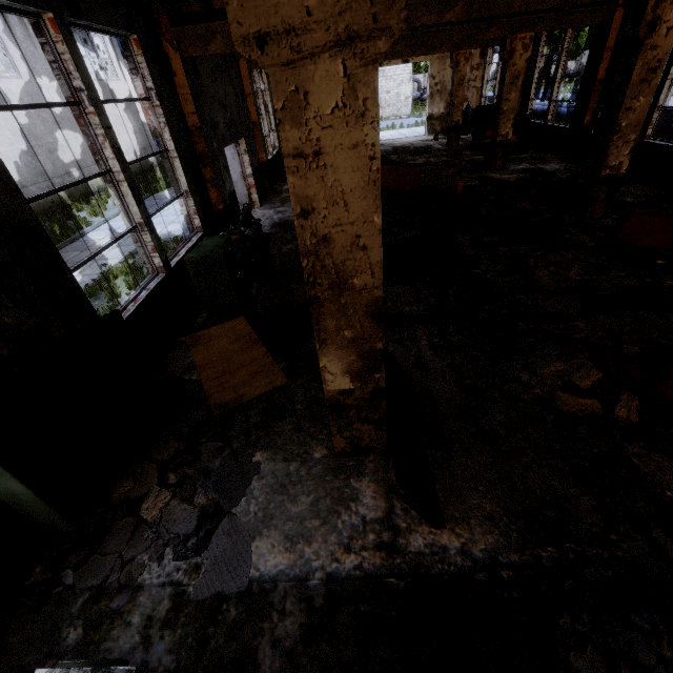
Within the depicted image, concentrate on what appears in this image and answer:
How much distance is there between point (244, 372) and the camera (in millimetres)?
3686

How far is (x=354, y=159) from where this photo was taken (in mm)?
1907

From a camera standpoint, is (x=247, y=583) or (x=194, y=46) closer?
(x=247, y=583)

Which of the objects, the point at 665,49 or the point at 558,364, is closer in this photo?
the point at 558,364

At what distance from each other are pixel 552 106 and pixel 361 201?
690 inches

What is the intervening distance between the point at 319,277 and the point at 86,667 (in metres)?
2.39

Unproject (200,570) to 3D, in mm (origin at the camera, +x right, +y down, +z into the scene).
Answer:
(-1172, 2014, 2896)

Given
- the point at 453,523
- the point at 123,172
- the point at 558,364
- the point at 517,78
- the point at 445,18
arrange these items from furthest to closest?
the point at 517,78
the point at 445,18
the point at 123,172
the point at 558,364
the point at 453,523

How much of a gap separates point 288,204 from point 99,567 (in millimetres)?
11342

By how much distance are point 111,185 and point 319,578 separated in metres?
5.53

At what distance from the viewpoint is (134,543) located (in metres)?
3.13

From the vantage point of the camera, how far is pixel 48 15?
3740 mm

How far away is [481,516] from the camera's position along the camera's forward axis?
9.88 ft

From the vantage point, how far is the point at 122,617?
8.80 feet

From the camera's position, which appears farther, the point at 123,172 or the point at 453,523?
the point at 123,172

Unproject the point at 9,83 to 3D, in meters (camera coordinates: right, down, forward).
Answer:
(-13.21, -10.23, 13.61)

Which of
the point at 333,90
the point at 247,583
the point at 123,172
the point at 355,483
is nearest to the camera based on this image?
the point at 333,90

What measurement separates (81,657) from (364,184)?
12.9 feet

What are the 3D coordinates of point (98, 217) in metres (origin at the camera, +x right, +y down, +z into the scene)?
(-9.83, -4.92, 13.88)

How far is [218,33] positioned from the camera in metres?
6.09

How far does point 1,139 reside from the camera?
1308 cm

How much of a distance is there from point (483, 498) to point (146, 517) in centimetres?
321

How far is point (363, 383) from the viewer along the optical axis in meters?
2.96
